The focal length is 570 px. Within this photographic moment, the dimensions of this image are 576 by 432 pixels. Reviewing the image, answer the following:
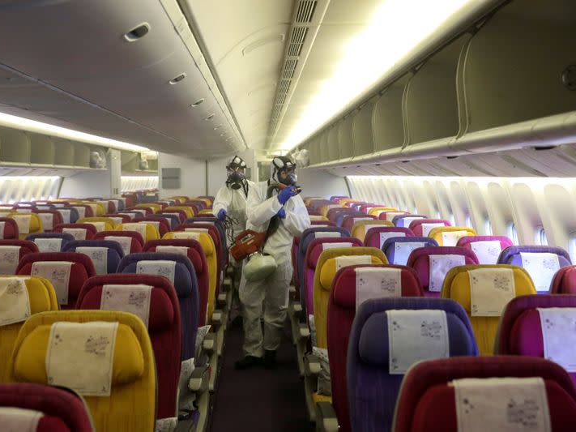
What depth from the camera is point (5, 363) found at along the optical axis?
314 cm

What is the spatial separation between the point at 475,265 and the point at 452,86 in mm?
2380

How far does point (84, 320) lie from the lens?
92.4 inches

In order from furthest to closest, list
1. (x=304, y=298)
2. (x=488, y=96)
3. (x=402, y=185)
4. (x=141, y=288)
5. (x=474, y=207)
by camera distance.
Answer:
(x=402, y=185) → (x=474, y=207) → (x=304, y=298) → (x=488, y=96) → (x=141, y=288)

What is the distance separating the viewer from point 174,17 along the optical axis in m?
3.38

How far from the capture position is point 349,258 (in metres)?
3.88

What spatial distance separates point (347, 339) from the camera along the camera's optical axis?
3251mm

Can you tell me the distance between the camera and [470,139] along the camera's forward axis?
381 centimetres

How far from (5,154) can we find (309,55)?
747 centimetres

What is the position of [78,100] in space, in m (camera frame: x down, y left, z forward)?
(-1.16, 2.10, 5.69)

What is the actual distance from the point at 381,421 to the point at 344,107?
21.7ft

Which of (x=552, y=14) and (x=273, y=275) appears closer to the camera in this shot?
(x=552, y=14)

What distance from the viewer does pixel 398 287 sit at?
323cm

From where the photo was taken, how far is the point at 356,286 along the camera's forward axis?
10.5ft

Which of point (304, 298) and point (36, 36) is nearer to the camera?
point (36, 36)

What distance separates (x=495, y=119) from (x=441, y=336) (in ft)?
6.64

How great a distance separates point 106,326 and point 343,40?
15.7 feet

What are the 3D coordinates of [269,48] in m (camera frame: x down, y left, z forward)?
(-1.86, 0.21, 6.31)

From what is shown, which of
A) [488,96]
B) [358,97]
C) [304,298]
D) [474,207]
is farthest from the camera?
[474,207]

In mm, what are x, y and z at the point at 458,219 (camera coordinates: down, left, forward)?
(54, -2842, 9529)

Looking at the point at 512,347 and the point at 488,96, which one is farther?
the point at 488,96

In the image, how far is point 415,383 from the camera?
5.08ft

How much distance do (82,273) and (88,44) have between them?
153 centimetres
